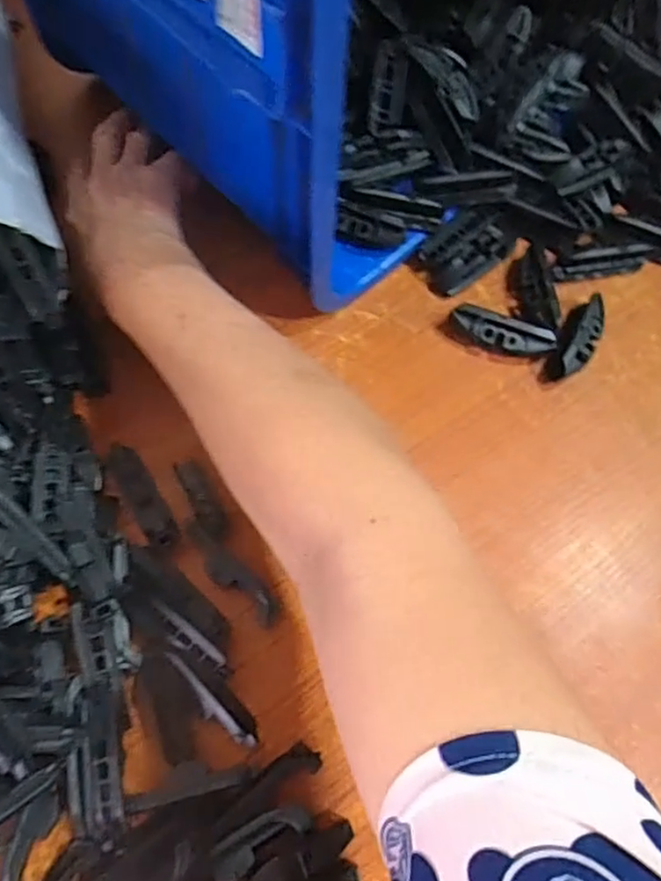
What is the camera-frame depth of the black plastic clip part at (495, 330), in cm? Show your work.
Opposite edges: (448, 316), (554, 350)
Real span across the line of sight: about 7.4 cm
Span in pixels = sqrt((554 - 448)^2 + (350 - 316)^2) = 111 px
Focal length: about 640 px
Distance from the camera = focal length * real span / span in pixels = 640 * 7.4 / 111 = 42.7 cm
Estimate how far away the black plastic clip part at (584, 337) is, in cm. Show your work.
Opposite edges: (596, 293), (566, 378)
Real span across the line of sight: about 6.1 cm
Span in pixels = sqrt((596 - 566)^2 + (378 - 293)^2) = 90 px
Distance from the camera = focal length * real span / span in pixels = 640 * 6.1 / 90 = 43.4 cm
